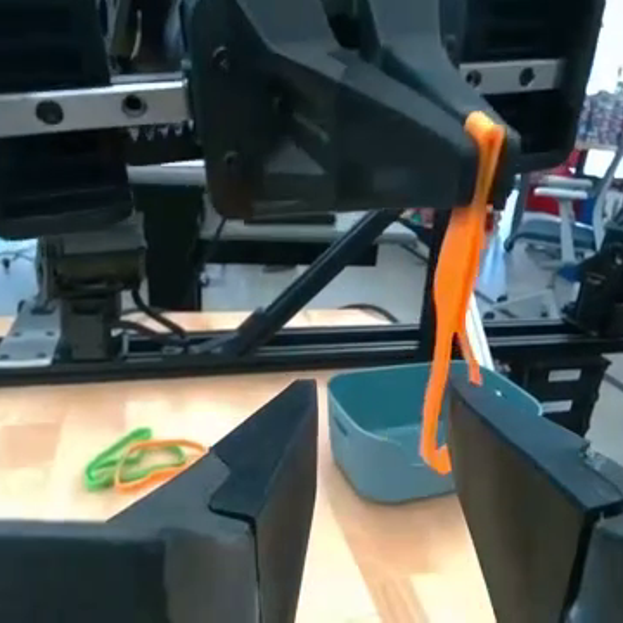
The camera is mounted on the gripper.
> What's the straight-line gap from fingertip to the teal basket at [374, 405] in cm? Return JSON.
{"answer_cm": 36.3}
